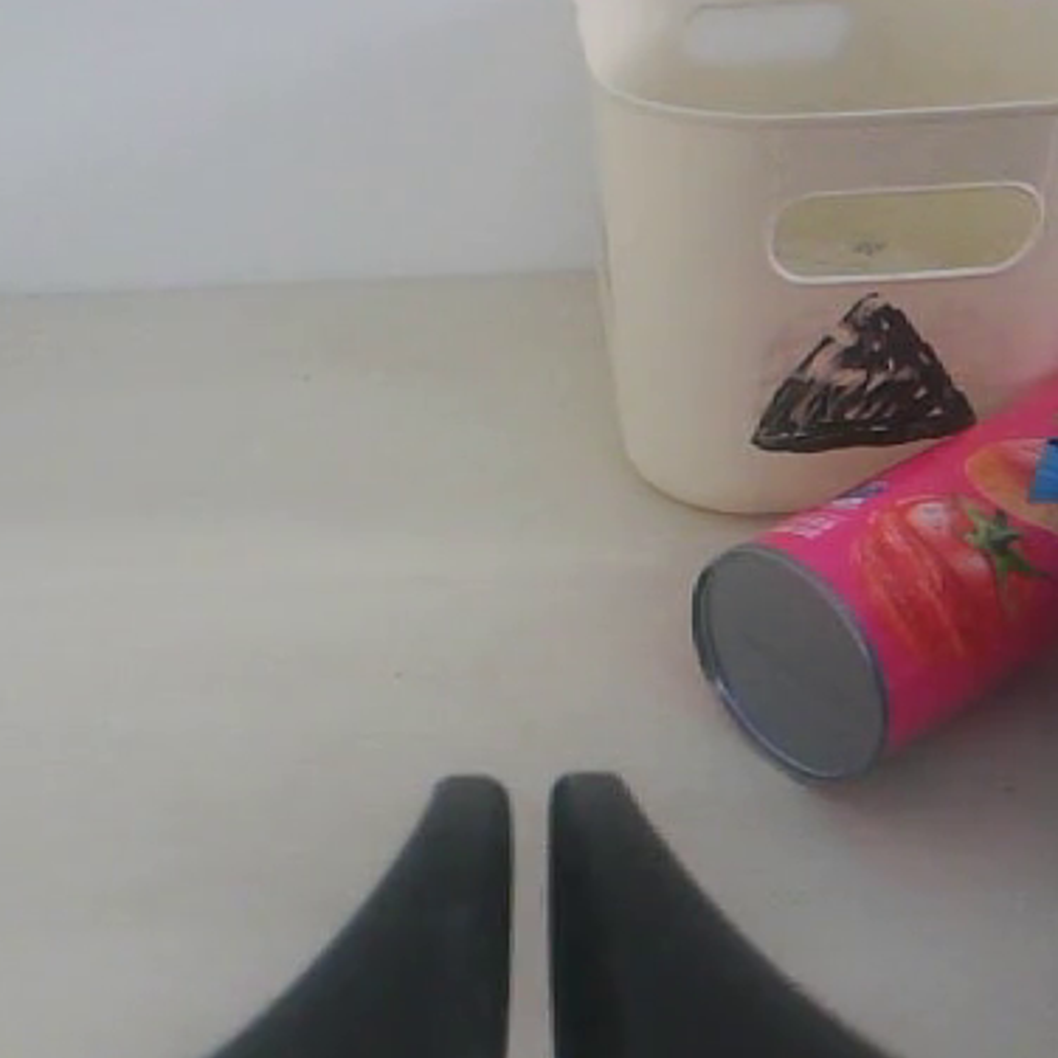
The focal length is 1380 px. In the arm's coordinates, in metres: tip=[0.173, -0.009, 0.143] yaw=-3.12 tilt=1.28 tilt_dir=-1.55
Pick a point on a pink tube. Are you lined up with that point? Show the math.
Pink tube: at (921, 603)
Going straight down, the gripper lands: below the picture
Offset right in the picture: about 0.093 m
Offset up in the picture: about 0.193 m
Picture right, in the arm's axes = (cos(yaw), sin(yaw)) = (cos(-3.12), sin(-3.12)) = (-1.000, -0.022)
Picture up, in the arm's axes = (-sin(yaw), cos(yaw)) = (0.022, -1.000)
Move = offset right * picture right + offset up * picture up = 0.093 * (-1.000, -0.022) + 0.193 * (0.022, -1.000) = (-0.089, -0.195) m
Goal = tip + move = (0.173, -0.009) + (-0.089, -0.195) = (0.084, -0.204) m
Length of the move = sqrt((-0.089)^2 + (-0.195)^2) = 0.214 m
Lined up (within 0.02 m)? 0.214 >= 0.02, so no
